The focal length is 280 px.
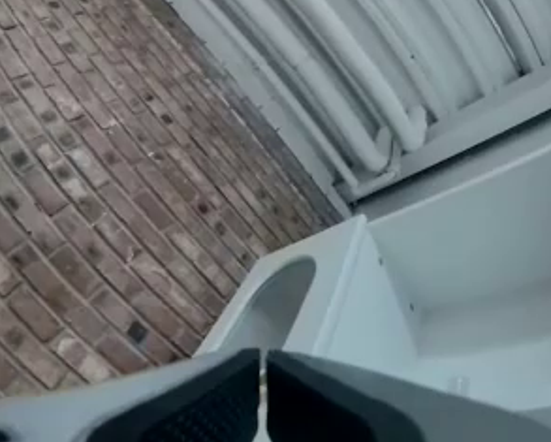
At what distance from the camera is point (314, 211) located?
1161mm

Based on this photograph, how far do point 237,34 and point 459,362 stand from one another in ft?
3.877

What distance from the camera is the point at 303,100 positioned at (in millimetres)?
1060

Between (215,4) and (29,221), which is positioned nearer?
(29,221)

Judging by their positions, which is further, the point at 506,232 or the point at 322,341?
the point at 506,232

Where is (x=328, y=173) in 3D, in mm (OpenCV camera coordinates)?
(254, -227, 1346)

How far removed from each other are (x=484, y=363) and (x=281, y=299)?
1.289ft

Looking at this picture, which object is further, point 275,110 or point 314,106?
point 275,110

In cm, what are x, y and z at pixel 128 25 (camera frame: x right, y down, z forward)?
(-50.9, -67.8, 80.1)

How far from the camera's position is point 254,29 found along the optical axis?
952 millimetres

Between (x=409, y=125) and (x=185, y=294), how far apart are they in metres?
0.890

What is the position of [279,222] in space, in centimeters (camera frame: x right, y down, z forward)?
(1.3, 0.7, 98.4)

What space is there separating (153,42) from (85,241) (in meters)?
0.749

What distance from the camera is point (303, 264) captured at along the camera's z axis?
543mm

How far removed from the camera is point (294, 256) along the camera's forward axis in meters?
0.562

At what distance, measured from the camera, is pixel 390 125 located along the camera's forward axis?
930 millimetres

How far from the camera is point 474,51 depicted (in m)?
0.978

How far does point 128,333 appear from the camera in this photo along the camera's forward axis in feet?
1.764

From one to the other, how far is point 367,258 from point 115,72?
0.842 metres

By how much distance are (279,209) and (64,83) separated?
0.766 meters

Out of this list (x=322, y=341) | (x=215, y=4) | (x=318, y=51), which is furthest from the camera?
(x=318, y=51)

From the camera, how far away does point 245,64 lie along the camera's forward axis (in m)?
1.129

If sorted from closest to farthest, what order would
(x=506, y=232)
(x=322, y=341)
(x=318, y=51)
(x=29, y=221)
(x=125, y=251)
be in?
1. (x=322, y=341)
2. (x=506, y=232)
3. (x=29, y=221)
4. (x=125, y=251)
5. (x=318, y=51)
